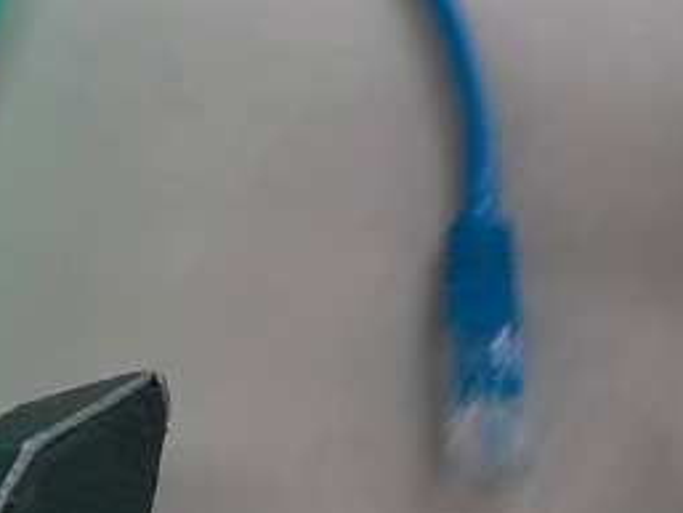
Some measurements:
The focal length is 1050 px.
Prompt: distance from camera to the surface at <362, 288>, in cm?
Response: Approx. 14.7 cm.

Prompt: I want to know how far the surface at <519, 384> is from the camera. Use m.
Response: Approx. 0.136 m.

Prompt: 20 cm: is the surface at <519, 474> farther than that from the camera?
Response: No.

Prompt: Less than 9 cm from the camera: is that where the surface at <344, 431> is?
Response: No.

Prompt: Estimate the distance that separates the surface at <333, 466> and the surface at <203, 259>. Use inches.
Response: Approx. 1.5 in.

